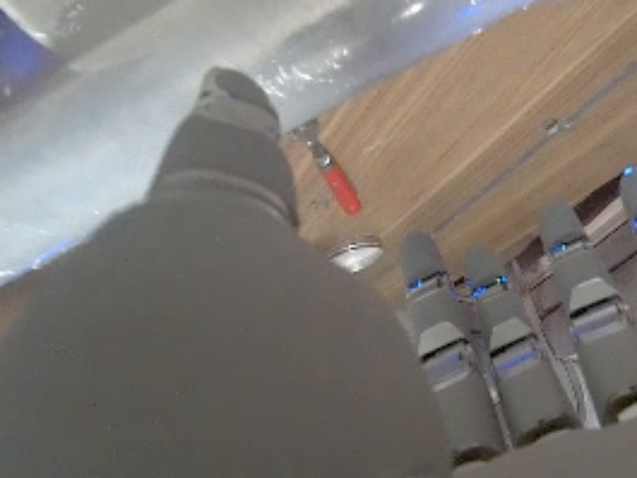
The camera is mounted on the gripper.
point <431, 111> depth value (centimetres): 42.3
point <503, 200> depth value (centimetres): 67.0
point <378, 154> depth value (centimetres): 47.0
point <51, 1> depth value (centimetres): 19.6
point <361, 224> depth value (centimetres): 60.7
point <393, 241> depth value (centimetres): 69.5
